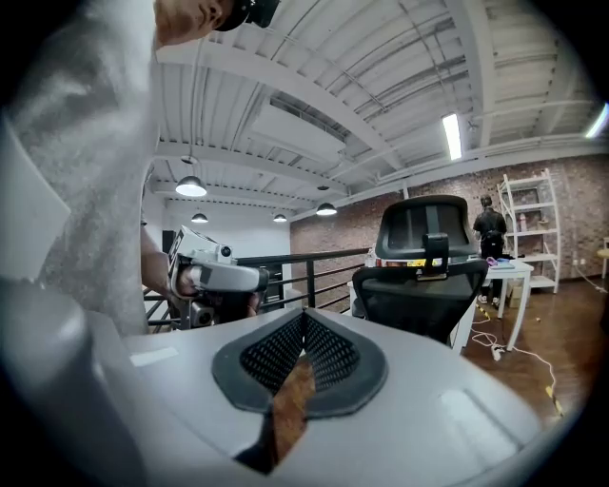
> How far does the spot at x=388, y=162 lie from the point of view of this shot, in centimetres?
About 245.9 cm.
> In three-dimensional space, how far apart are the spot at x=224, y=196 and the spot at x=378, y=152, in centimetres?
I'd say 414.7 cm.
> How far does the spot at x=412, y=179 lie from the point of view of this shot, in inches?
I'd say 110.7 in.
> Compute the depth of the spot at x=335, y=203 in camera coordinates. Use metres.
Close to 4.767 m.
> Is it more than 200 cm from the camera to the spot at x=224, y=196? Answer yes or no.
Yes.
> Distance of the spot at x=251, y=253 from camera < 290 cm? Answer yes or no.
No.
